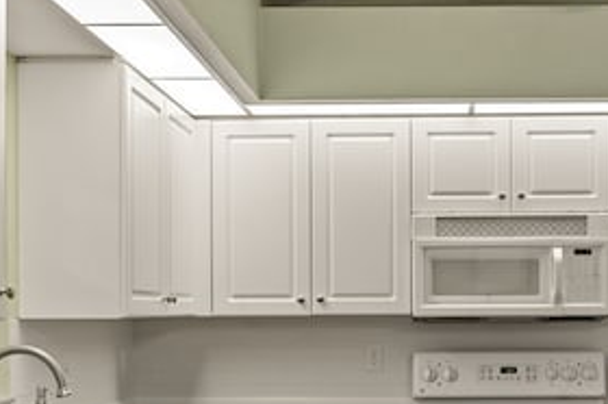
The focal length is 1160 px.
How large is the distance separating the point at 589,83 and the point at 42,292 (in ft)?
6.91

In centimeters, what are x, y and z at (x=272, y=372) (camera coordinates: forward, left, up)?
(492, 13, -72)

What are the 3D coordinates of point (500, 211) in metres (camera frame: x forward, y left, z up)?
(4.47, -0.76, -0.04)

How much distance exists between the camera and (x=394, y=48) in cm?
438

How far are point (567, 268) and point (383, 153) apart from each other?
846 mm

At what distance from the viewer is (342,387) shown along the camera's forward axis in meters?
4.89

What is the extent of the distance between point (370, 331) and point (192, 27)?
6.71 feet

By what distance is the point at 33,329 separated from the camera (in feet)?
12.3

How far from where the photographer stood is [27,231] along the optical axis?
3620 mm

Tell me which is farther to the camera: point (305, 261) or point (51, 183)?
point (305, 261)

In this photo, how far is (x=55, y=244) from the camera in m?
3.60

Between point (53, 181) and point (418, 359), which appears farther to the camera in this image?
point (418, 359)

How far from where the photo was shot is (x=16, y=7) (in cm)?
309

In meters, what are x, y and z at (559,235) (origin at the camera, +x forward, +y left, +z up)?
(4.43, -0.98, -0.13)

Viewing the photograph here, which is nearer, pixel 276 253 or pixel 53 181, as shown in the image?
pixel 53 181

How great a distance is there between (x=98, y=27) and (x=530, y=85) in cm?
177

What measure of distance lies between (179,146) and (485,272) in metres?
1.25

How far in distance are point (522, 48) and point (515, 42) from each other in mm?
35

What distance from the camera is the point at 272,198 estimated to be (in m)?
4.60

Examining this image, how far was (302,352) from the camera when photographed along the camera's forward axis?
492 cm

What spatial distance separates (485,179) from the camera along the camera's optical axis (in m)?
4.51
